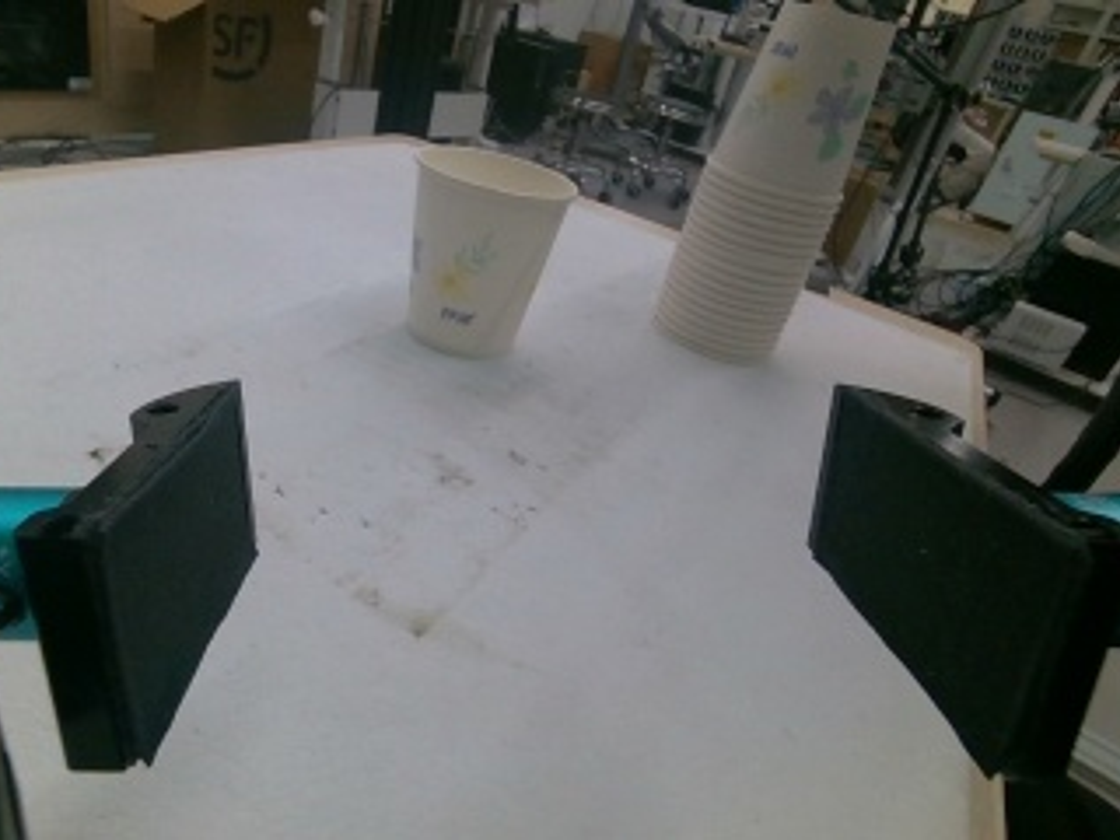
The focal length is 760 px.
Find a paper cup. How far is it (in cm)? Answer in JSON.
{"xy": [495, 201], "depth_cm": 31.0}
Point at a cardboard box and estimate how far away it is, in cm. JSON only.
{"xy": [236, 43], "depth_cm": 243.6}
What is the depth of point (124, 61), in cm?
266.9
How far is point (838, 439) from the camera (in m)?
0.100
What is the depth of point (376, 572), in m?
0.224
